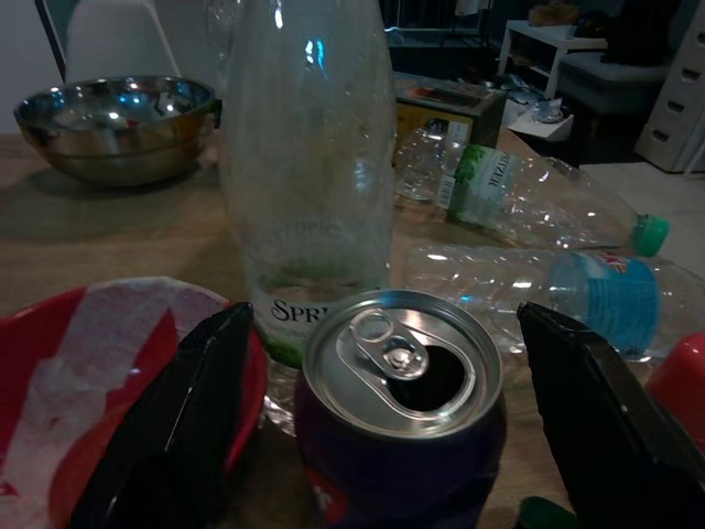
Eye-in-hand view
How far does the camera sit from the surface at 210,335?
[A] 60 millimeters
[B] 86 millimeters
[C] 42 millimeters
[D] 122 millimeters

B

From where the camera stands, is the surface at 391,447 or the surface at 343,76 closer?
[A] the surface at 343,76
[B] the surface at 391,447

B

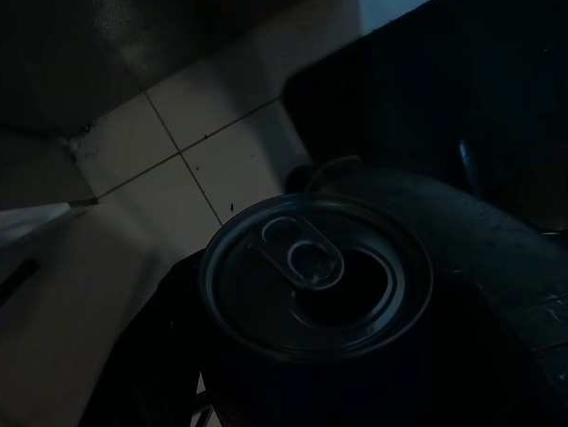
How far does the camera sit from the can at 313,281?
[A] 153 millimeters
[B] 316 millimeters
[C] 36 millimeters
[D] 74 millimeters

D

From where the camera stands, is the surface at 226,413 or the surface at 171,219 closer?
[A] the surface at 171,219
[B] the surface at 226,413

B

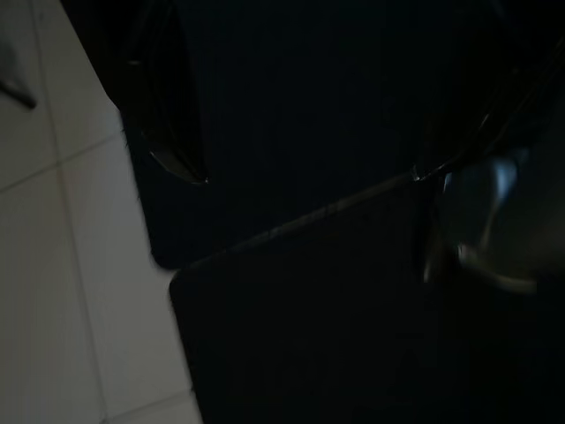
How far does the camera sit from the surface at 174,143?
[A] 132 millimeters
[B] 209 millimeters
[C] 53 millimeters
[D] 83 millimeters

D

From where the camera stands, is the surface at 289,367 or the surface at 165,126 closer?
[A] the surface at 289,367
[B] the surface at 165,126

B

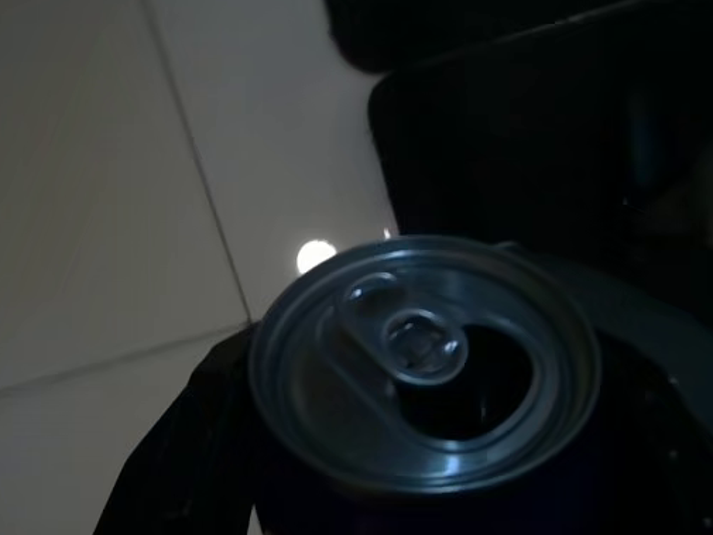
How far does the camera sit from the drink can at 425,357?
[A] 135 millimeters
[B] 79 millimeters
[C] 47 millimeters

B

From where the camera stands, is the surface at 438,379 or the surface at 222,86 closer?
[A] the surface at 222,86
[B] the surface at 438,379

B

